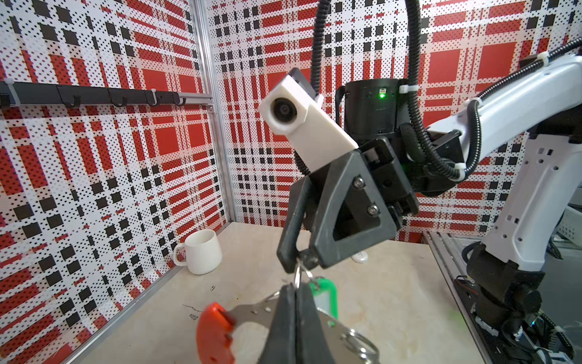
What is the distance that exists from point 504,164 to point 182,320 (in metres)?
0.90

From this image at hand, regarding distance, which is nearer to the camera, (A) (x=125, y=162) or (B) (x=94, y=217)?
(B) (x=94, y=217)

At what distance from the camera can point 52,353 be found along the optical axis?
404 millimetres

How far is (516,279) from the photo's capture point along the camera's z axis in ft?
1.07

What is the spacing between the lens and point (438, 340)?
382 millimetres

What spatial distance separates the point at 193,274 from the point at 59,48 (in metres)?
0.54

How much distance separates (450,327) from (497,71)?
0.58 metres

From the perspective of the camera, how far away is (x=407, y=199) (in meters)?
0.16

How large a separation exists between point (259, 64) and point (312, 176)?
0.63 meters

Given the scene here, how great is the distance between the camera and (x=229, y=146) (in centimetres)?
81.7

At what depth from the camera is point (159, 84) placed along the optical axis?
1.870 ft

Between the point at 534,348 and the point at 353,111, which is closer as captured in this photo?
the point at 353,111

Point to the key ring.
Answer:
(298,275)

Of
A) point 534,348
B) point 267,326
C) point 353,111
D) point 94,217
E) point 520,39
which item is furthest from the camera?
point 520,39

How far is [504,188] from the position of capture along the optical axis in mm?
585

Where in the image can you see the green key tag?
[325, 296]

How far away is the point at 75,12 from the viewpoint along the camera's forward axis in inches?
15.44

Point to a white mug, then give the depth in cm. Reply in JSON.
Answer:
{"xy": [201, 251], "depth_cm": 55.5}

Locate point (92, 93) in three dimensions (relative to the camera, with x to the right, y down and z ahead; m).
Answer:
(-0.390, -0.157, 0.395)

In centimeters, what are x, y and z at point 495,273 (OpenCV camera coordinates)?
(34.2, 14.8, 34.5)
